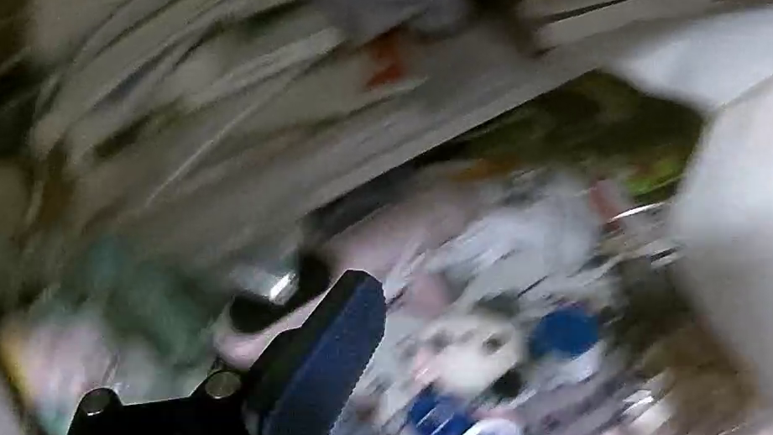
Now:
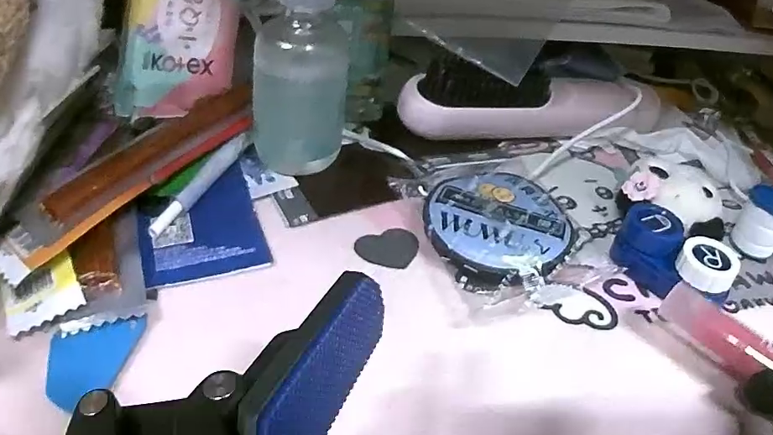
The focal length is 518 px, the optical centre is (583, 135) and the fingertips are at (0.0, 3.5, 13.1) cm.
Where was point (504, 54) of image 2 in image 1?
[267, 263]
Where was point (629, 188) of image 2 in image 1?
[413, 373]
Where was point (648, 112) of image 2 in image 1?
[451, 215]
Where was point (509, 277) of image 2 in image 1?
out of view
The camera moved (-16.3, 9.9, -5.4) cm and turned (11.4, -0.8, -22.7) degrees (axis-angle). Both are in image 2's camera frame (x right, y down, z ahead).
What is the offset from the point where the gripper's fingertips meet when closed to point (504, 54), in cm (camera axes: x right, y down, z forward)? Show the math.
In image 1: (267, 263)
Lens distortion: too large to triangulate
Depth ~ 30.7 cm
Right of the camera = (x - centre x) * depth / focal length = (504 - 583) * 30.7 / 518 = -4.7 cm
Down from the camera = (y - centre y) * depth / focal length = (54 - 135) * 30.7 / 518 = -4.8 cm
From the fingertips = (right, down, depth) - fingertips = (-4.7, -4.8, 30.7) - (0.0, 3.5, 13.1) = (-4.7, -8.3, 17.6) cm
Between the fingers? no
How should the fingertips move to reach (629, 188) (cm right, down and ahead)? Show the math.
In image 1: (413, 373)
Lens distortion: too large to triangulate
Depth ~ 27.5 cm
Right of the camera = (x - centre x) * depth / focal length = (629 - 583) * 27.5 / 518 = 2.4 cm
Down from the camera = (y - centre y) * depth / focal length = (188 - 135) * 27.5 / 518 = 2.8 cm
From the fingertips = (right, down, depth) - fingertips = (2.4, 2.8, 27.5) - (0.0, 3.5, 13.1) = (2.4, -0.7, 14.4) cm
Between the fingers? no
